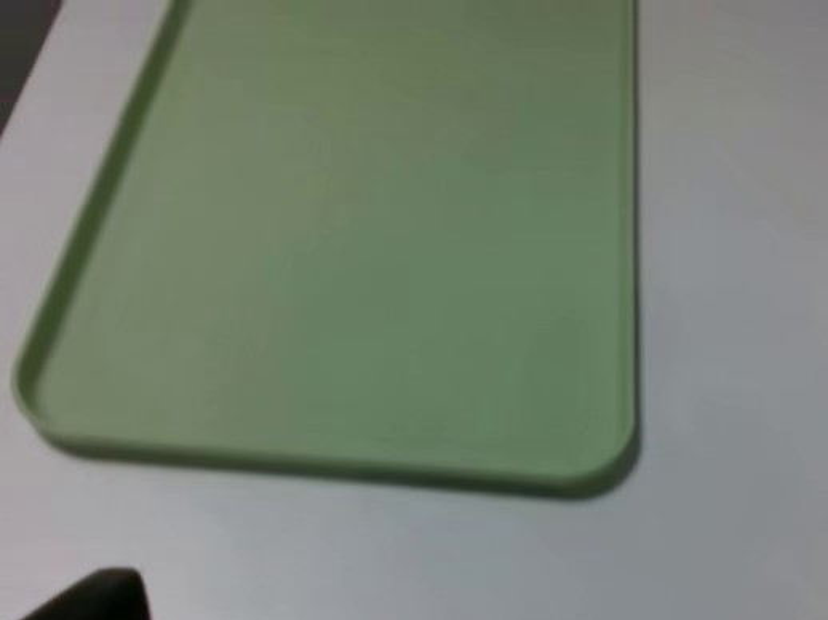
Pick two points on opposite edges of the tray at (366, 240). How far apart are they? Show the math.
True size ≈ 26.2 cm
Opposite edges: (67, 248), (635, 248)
Apparent size = 635 - 67 = 568 px
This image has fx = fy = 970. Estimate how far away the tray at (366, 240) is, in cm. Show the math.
Depth = focal length * true size / apparent size = 970 * 26.2 / 568 = 44.7 cm
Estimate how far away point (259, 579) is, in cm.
36.5
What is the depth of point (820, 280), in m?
0.469
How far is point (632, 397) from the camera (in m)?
0.415
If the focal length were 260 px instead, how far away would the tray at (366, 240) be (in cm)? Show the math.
Depth = focal length * true size / apparent size = 260 * 26.2 / 568 = 12.0 cm
